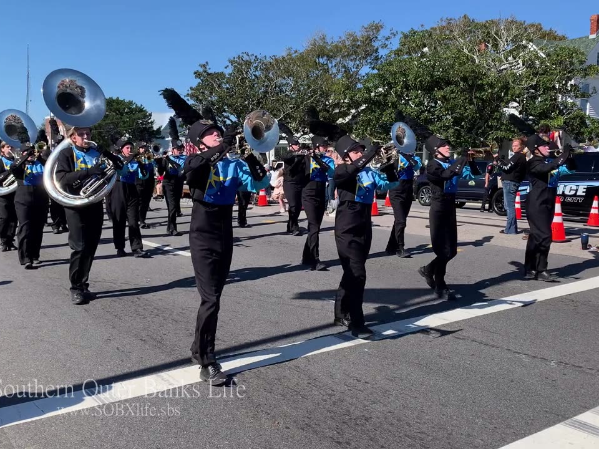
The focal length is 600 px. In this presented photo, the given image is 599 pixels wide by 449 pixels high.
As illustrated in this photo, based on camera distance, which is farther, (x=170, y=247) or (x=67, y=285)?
(x=170, y=247)

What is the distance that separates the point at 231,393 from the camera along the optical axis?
4.27m

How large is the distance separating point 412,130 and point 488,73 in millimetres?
22576

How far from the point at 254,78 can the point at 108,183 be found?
1258 inches

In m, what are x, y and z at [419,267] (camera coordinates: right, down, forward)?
(1.85, 0.66, 9.26)

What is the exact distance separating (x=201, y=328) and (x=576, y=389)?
2.79 m

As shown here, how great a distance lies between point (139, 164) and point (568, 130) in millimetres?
22068

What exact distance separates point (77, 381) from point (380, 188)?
3152 millimetres

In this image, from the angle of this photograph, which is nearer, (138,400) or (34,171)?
(138,400)

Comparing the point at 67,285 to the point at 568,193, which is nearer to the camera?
the point at 67,285

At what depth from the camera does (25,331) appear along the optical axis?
18.8ft

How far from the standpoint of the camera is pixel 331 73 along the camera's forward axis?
1669 inches

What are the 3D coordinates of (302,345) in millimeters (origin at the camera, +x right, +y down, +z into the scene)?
(25, 1070, 5312)

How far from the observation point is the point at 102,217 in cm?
720

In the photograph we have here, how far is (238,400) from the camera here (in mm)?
4153

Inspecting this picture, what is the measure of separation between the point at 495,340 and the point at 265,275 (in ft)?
12.5

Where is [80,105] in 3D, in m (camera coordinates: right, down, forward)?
(-2.52, -1.37, 6.93)

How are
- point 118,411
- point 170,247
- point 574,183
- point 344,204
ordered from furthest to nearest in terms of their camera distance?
point 574,183
point 170,247
point 344,204
point 118,411

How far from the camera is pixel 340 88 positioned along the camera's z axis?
32.7m

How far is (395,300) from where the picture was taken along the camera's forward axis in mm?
7034

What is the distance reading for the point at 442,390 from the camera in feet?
14.2

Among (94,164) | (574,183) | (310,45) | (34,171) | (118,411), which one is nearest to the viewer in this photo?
(118,411)

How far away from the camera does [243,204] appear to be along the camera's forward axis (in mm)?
14611
